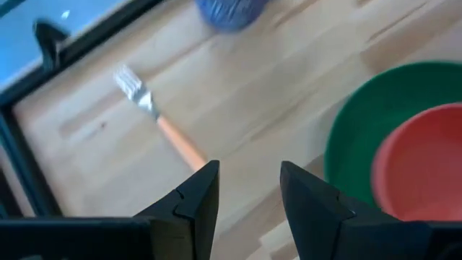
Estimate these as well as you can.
(1) Suppose the red bowl at [416, 179] gets bumped leftward in the photo. Does that move it toward the centre? Format: JSON
Solution: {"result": "yes"}
(2) Does a leftward nudge carry the green plate at [419, 86] toward the centre or away from the centre of the image? Format: JSON
Solution: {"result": "toward the centre"}
(3) Suppose the fork at [132, 86] gets bumped rightward in the photo. Does that move it toward the centre? Format: JSON
Solution: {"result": "yes"}
(4) During a left-to-right gripper sweep in the camera's view, is the fork at [132, 86] reached after or before the gripper's present spot? Format: JSON
Solution: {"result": "before"}
